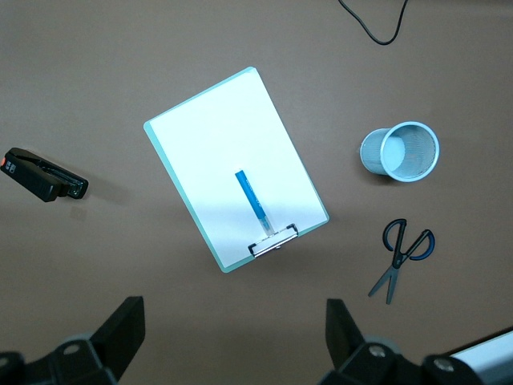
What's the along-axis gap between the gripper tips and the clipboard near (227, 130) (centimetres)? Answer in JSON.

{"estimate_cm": 40.3}

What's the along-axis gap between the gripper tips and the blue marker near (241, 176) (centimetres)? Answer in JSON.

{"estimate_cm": 39.6}

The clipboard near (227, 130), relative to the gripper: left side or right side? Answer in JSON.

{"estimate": "left"}

